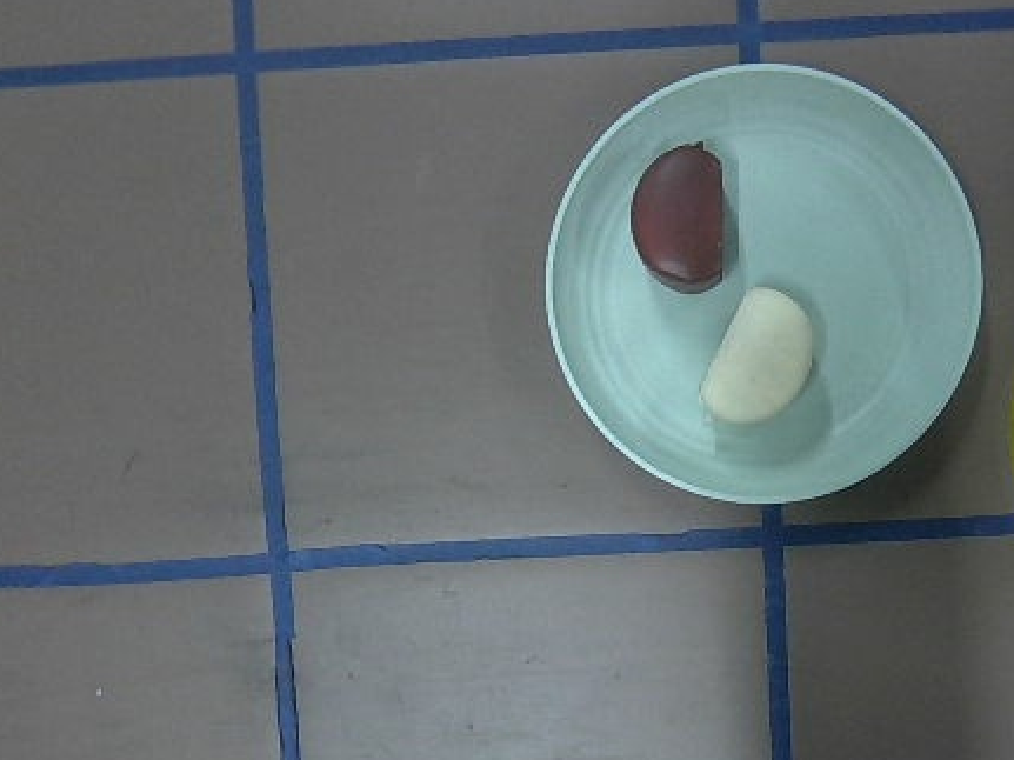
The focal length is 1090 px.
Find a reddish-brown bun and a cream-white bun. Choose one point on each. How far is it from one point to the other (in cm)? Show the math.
Reddish-brown bun: at (681, 215), depth ≈ 47.8 cm
Cream-white bun: at (761, 356), depth ≈ 48.2 cm
Offset across the image ≈ 7.1 cm
Depth offset = 48.2 − 47.8 = 0.4 cm
Total distance = √(offset across the image² + depth offset²) = √(7.1² + 0.4²) = 7.1 cm
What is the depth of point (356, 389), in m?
0.527
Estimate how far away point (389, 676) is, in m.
0.533
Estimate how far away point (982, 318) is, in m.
0.519
